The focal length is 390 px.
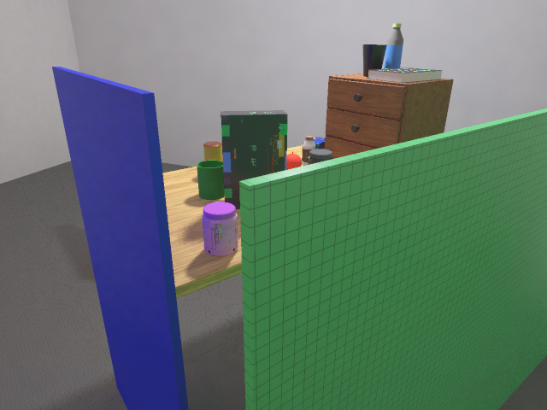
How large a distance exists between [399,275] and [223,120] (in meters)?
0.609

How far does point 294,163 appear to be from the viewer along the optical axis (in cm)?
144.4

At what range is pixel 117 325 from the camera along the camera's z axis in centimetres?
128.7

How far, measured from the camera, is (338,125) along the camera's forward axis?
149.2 cm

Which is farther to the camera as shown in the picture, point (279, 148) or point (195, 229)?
point (279, 148)

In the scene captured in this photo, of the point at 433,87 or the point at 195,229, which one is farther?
the point at 433,87

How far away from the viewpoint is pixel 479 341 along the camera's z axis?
1125 mm

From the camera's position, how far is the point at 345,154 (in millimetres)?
1501

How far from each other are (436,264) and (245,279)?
1.530ft

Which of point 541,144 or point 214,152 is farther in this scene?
point 214,152

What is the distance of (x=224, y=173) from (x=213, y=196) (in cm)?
13.4

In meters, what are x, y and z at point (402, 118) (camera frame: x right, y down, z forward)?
(0.425, -0.287, 1.294)

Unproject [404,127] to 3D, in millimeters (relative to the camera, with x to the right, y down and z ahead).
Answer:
(437, -257, 1303)

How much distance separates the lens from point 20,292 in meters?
2.252

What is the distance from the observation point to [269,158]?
1.106 meters

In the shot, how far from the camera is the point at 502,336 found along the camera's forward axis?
1263 millimetres

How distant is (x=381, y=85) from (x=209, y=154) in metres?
0.624
